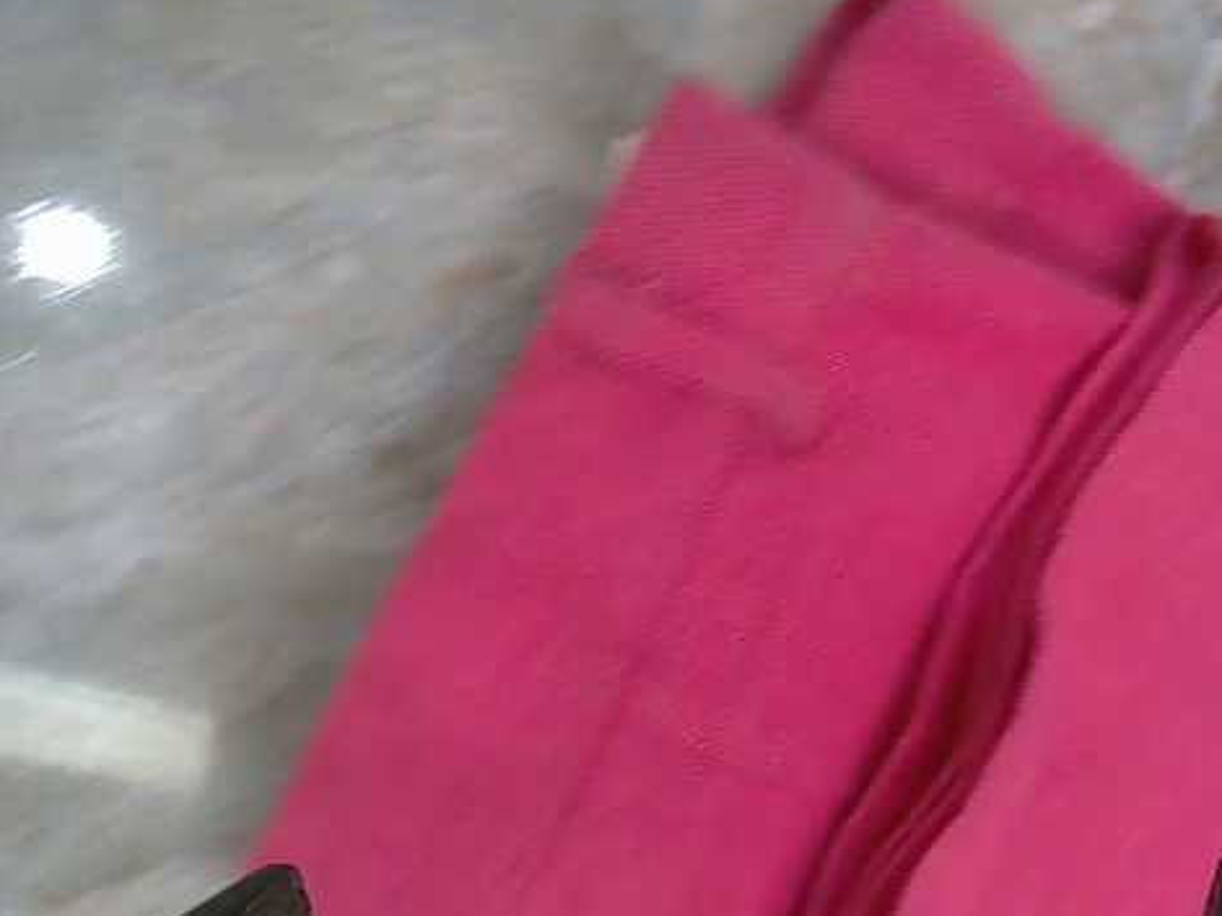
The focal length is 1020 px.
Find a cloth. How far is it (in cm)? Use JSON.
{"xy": [694, 585], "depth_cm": 18.0}
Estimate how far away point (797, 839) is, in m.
0.191
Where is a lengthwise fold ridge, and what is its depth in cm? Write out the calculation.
Pixel: (956, 688)
Edge pixels: (934, 613), (1032, 667)
Span in the image = √((1032 - 934)² + (667 - 613)²) = 112 px
Actual span ≈ 2.1 cm
Distance from the camera = focal length × actual span / span in the image = 1020 × 2.1 / 112 = 19.1 cm
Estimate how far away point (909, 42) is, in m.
0.175
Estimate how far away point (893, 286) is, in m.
0.178
